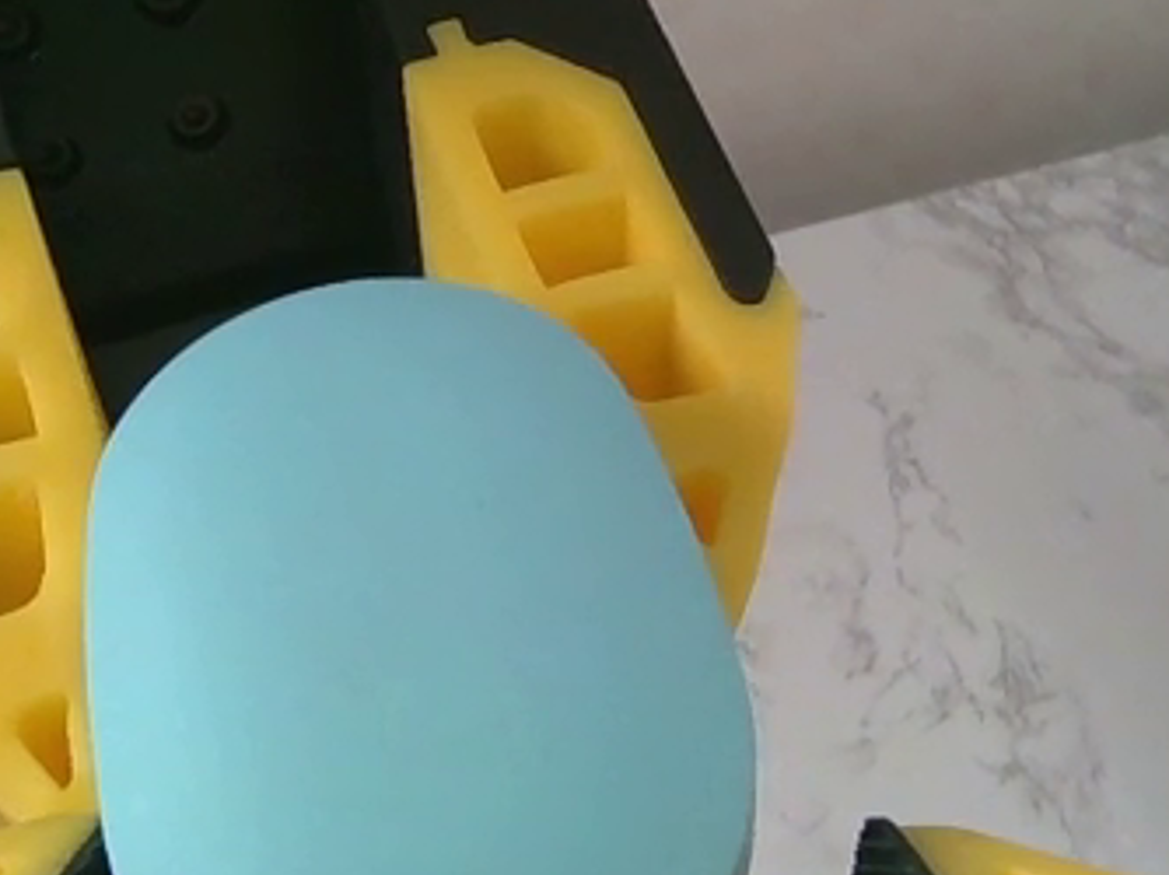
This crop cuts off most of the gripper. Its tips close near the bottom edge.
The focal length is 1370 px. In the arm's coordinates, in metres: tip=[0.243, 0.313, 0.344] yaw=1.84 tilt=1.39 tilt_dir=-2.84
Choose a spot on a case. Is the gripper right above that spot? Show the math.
Case: at (407, 694)
Going straight down, the gripper lands at: (513, 865)
Error right in the picture ~ -0.003 m
Error up in the picture ~ 0.000 m
Picture right, in the arm's axes = (cos(yaw), sin(yaw)) = (cos(1.84), sin(1.84)) = (-0.266, 0.964)
Picture up, in the arm's axes = (-sin(yaw), cos(yaw)) = (-0.964, -0.266)
Move = error right * picture right + error up * picture up = -0.003 * (-0.266, 0.964) + 0.000 * (-0.964, -0.266) = (0.001, -0.003) m
Goal = tip + move = (0.243, 0.313) + (0.001, -0.003) = (0.244, 0.310) m
Distance to move = sqrt(0.001**2 + (-0.003)**2) = 0.003 m
Lined up (within 0.02 m)? 0.003 < 0.02, so yes
